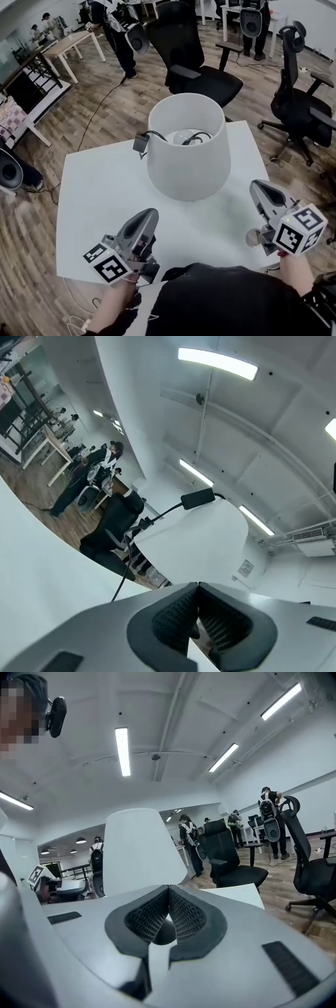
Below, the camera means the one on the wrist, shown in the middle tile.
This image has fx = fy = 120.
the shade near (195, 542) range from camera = 0.17 metres.
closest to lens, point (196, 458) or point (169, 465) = Point (196, 458).
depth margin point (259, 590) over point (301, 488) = 0.93 metres.
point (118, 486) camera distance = 4.96 metres.
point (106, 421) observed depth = 5.38 metres.
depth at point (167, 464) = 5.07 metres.
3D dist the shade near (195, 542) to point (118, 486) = 5.25 metres.
